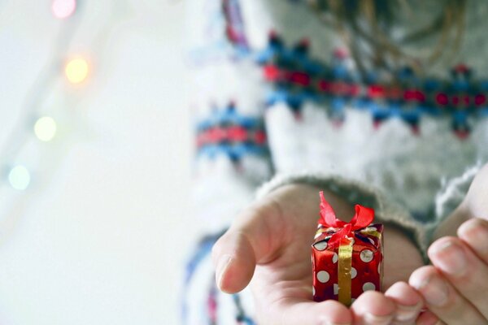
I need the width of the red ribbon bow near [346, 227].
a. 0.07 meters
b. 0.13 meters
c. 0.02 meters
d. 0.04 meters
c
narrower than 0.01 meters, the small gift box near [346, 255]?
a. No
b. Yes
a
